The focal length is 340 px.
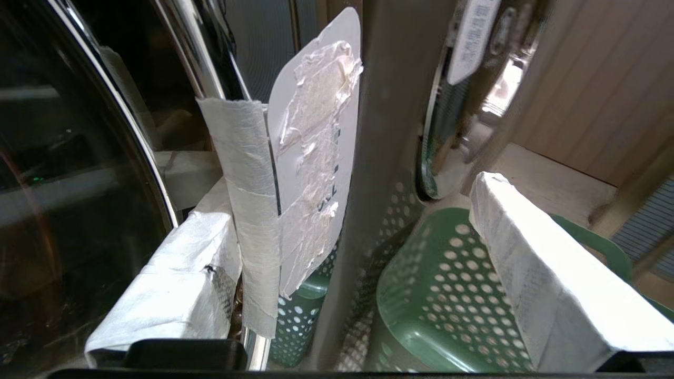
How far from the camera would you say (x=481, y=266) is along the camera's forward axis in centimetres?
49.2

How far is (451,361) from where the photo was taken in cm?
56.5

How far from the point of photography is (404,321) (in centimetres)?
59.3

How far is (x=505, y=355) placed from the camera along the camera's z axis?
528mm
